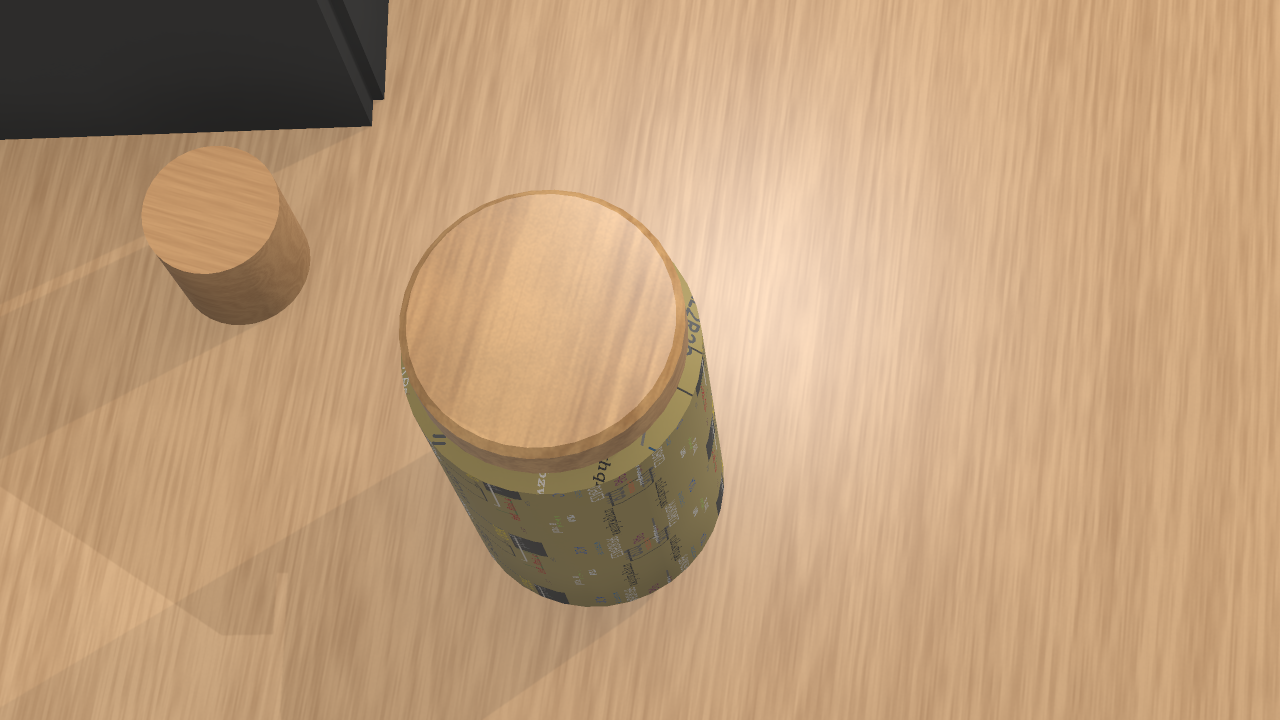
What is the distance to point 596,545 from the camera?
1.851 ft

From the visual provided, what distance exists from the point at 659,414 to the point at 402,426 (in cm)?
15.4

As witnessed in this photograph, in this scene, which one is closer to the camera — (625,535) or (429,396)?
(429,396)

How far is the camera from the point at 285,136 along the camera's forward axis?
687 mm

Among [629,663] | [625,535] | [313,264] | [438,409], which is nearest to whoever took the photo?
[438,409]

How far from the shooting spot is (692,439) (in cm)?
54.6

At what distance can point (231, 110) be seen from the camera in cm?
67.6

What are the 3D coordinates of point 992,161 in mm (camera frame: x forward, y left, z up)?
(665, -105, 59)

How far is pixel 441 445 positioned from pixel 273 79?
17.8 cm

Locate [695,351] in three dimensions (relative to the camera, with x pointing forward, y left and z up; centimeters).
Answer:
(52.8, -1.3, 0.2)

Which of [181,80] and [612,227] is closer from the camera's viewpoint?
[612,227]

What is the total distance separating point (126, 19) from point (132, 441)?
0.124 metres

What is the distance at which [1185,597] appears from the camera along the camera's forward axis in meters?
0.615

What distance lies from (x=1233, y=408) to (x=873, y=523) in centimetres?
10.7

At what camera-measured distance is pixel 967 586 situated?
62.1 cm

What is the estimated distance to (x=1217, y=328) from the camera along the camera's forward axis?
64.1cm

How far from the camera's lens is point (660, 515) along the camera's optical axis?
0.565 m
